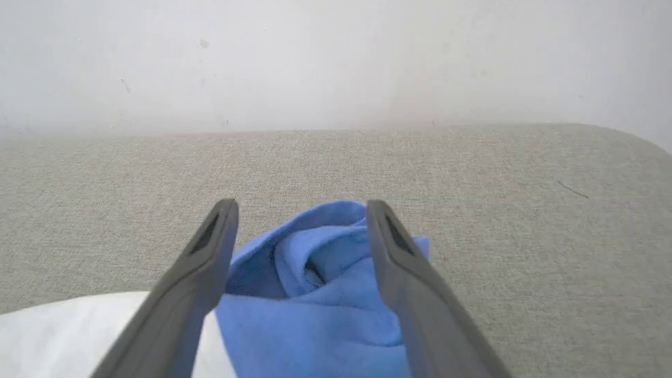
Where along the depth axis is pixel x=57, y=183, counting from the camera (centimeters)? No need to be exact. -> 29 centimeters.
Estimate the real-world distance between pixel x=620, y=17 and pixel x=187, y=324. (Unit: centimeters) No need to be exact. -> 49 centimeters.
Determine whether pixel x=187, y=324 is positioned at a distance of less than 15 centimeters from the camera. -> Yes.
